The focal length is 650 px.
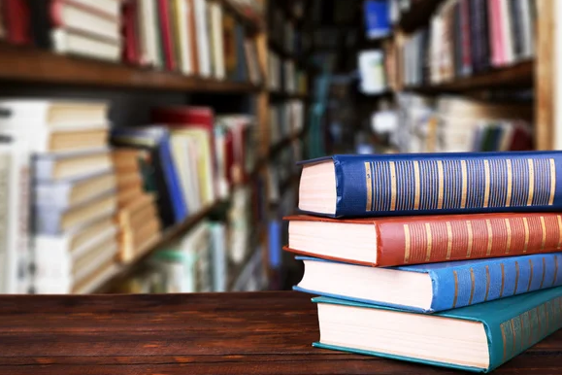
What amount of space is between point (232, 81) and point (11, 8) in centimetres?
187

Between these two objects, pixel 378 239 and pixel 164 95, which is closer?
pixel 378 239

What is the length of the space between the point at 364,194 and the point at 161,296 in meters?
0.31

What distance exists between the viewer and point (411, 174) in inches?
21.3

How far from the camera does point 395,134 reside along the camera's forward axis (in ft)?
14.3

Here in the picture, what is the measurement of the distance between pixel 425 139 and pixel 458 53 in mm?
646

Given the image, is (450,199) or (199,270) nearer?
(450,199)

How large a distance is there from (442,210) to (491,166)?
57mm

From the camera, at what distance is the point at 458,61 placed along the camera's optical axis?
89.5 inches

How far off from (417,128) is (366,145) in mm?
2446

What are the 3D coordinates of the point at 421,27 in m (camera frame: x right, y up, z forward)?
(0.86, 0.98, 3.96)

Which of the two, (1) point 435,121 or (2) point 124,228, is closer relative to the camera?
(2) point 124,228

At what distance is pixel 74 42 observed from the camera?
113 centimetres

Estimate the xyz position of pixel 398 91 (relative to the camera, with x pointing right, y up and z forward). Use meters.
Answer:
(0.79, 0.64, 4.35)

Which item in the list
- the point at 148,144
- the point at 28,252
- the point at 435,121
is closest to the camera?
the point at 28,252

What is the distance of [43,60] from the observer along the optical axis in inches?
40.7

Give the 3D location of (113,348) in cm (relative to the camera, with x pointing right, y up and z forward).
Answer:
(-14, -14, 56)

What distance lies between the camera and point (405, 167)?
0.54m

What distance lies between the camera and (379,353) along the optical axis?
0.53 m

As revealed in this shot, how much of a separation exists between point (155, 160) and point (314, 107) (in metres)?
6.64

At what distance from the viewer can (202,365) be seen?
1.68ft

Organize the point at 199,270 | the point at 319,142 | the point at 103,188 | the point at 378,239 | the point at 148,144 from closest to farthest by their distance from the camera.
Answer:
the point at 378,239
the point at 103,188
the point at 148,144
the point at 199,270
the point at 319,142

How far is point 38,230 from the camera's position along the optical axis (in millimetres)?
1064
